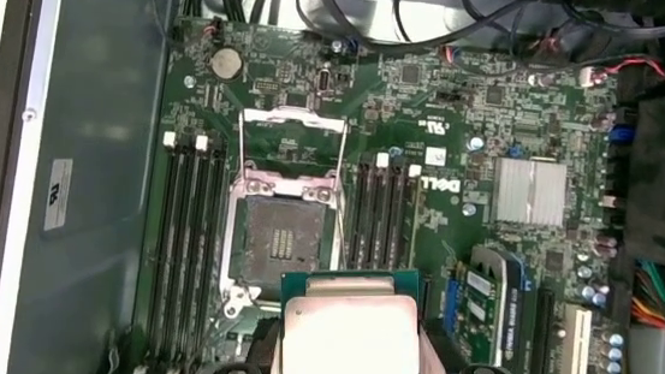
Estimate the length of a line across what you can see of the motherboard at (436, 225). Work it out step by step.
Physical size: about 30.6 cm
Opposite edges: (149, 195), (614, 244)
Apparent size = sqrt((614 - 149)^2 + (244 - 195)^2) = 468 px
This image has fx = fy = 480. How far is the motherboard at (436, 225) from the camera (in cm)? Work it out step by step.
Distance from the camera = focal length * physical size / apparent size = 480 * 30.6 / 468 = 31.4 cm
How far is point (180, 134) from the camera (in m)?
0.303
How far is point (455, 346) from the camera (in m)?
0.133
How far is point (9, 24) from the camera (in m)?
0.166
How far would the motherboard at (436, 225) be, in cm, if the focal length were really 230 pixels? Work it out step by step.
Distance from the camera = focal length * physical size / apparent size = 230 * 30.6 / 468 = 15.0 cm
